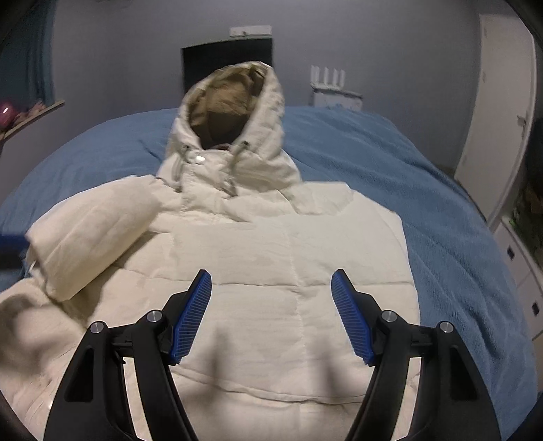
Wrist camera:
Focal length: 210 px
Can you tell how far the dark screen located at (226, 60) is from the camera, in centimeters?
I'd estimate 127.2cm.

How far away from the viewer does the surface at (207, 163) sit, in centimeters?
Maybe 33.5cm.

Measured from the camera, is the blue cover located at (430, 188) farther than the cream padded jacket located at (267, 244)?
Yep

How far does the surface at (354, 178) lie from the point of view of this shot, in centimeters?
Maybe 38.8cm.

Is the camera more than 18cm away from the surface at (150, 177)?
Yep

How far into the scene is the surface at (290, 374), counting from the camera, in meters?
Roughly 0.147m.

